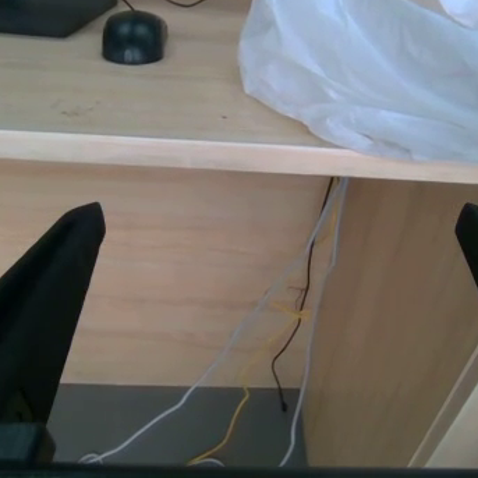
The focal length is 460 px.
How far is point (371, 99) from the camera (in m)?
0.251
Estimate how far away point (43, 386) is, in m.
0.090
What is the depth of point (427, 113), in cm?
23.8
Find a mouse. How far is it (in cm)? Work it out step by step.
Position in the image: (134, 32)
Edge pixels: (103, 35), (164, 40)
Span in pixels = √((164 − 103)² + (40 − 35)²) = 61 px
True span ≈ 4.9 cm
Distance from the camera = focal length × true span / span in pixels = 460 × 4.9 / 61 = 37.0 cm
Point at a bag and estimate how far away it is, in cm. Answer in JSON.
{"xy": [410, 85], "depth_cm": 23.4}
